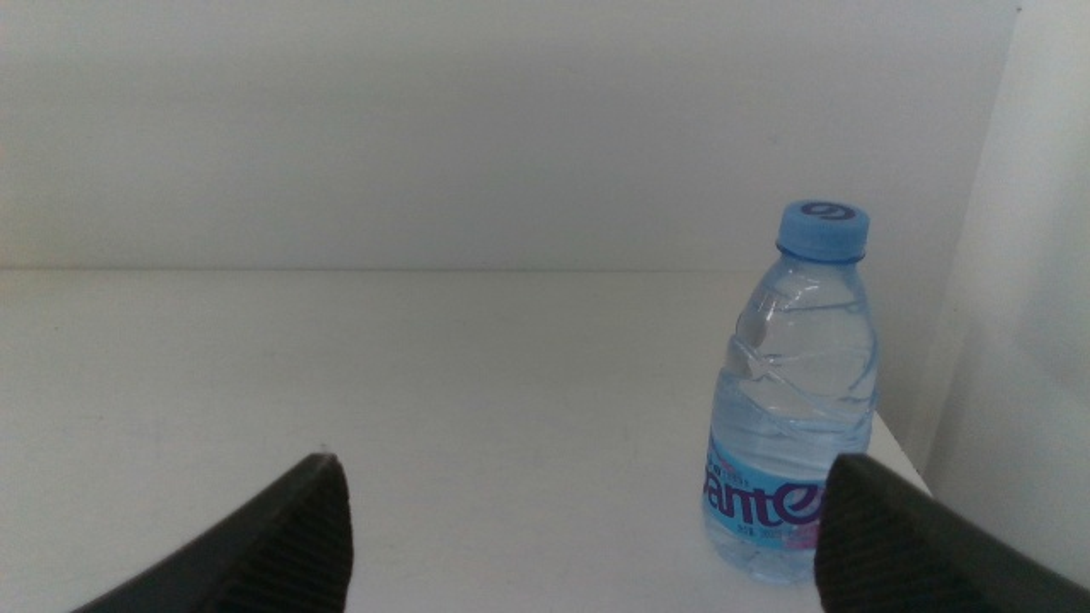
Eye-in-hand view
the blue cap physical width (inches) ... 1.1
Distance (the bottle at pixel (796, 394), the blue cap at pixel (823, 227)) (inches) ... 2.6
